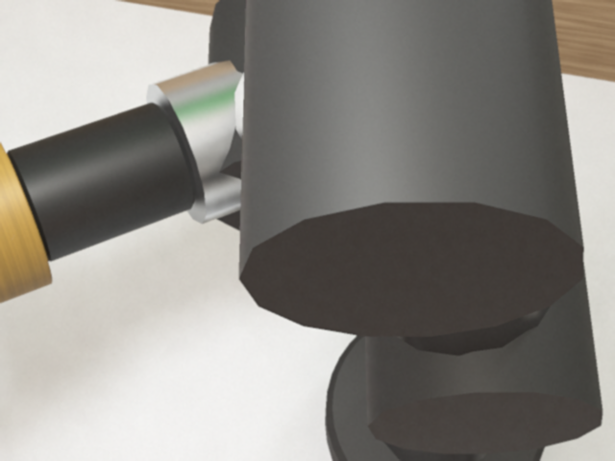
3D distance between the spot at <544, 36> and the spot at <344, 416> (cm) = 34.2
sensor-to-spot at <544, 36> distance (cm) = 30.1
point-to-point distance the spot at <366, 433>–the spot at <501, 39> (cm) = 35.3
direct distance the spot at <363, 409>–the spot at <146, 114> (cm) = 21.3
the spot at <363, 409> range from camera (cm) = 60.1
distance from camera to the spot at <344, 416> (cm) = 59.9
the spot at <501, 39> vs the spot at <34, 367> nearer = spot at <501, 39>
